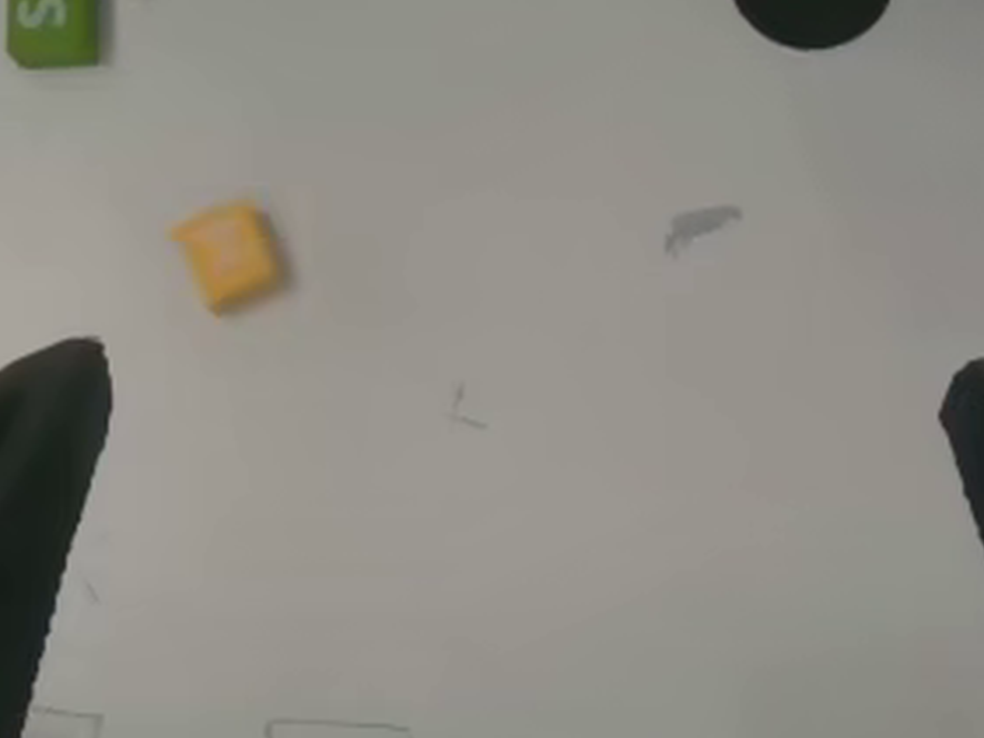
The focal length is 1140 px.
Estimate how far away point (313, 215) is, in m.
0.411
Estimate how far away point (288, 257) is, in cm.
41.0
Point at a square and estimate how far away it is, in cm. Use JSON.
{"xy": [222, 236], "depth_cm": 39.5}
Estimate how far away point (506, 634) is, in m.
0.389
